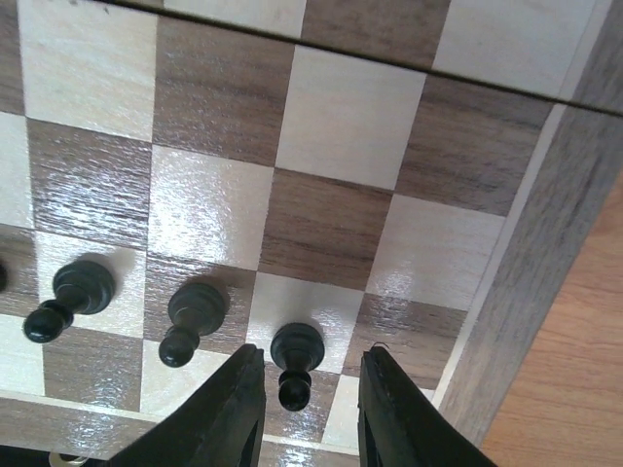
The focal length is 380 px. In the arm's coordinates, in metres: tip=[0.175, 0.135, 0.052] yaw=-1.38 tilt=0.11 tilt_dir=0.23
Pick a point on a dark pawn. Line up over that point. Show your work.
Dark pawn: pixel (295, 348)
Going straight down, the gripper lands at: (316, 337)
Gap right in the image: about -0.005 m
Gap up in the image: about -0.002 m
Image right, in the arm's axes = (cos(yaw), sin(yaw)) = (cos(-1.38), sin(-1.38)) = (0.190, -0.982)
Image up, in the arm's axes = (-sin(yaw), cos(yaw)) = (0.982, 0.190)
Move = gap right * image right + gap up * image up = -0.005 * (0.190, -0.982) + (-0.002) * (0.982, 0.190) = (-0.003, 0.005) m
New position = tip + move = (0.175, 0.135) + (-0.003, 0.005) = (0.172, 0.140) m
Length of the move = sqrt((-0.003)^2 + 0.005^2) = 0.006 m
Lined up before the move (within 0.02 m)? 0.006 < 0.02, so yes
